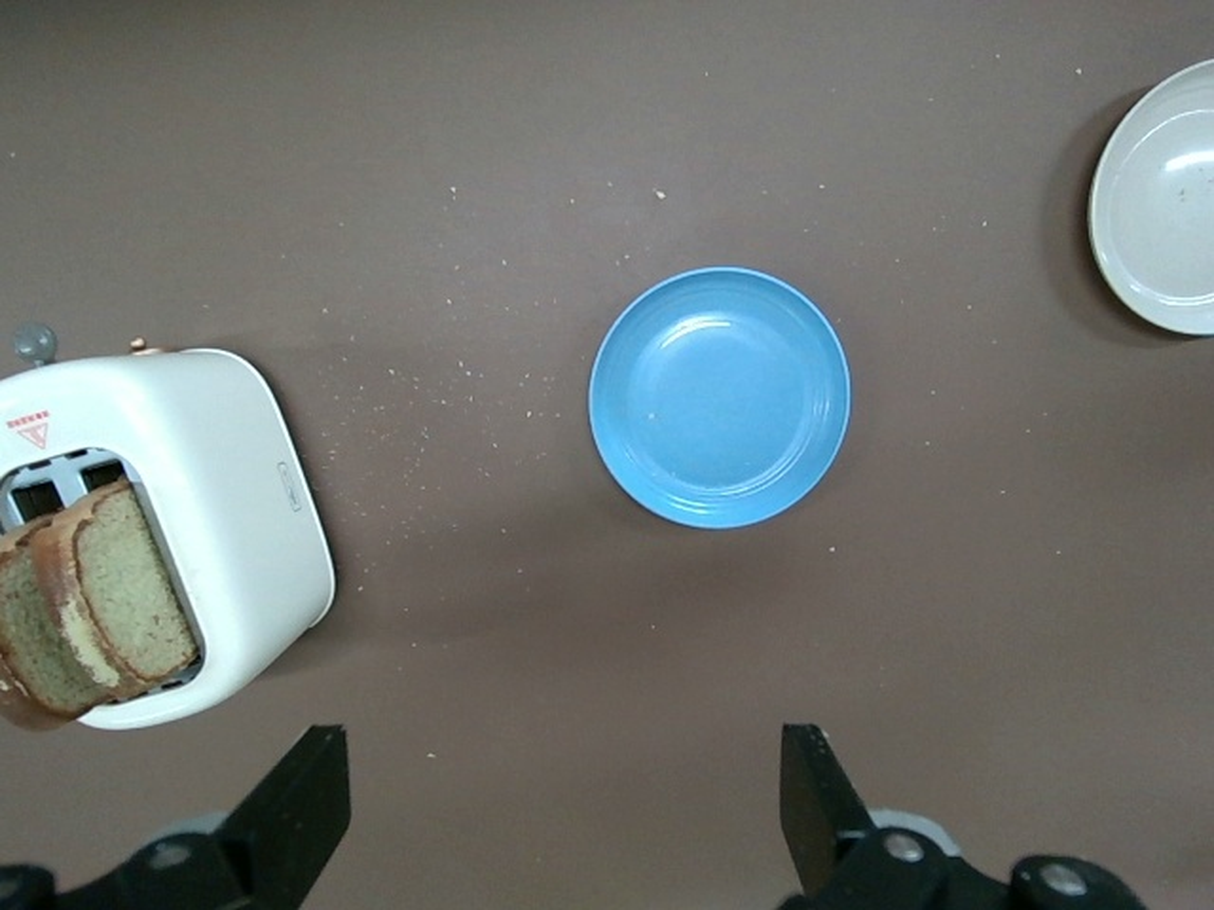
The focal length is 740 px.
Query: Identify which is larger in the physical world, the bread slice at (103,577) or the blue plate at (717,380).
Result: blue plate
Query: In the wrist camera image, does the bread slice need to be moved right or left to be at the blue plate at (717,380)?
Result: right
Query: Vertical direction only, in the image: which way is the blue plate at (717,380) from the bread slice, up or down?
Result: up
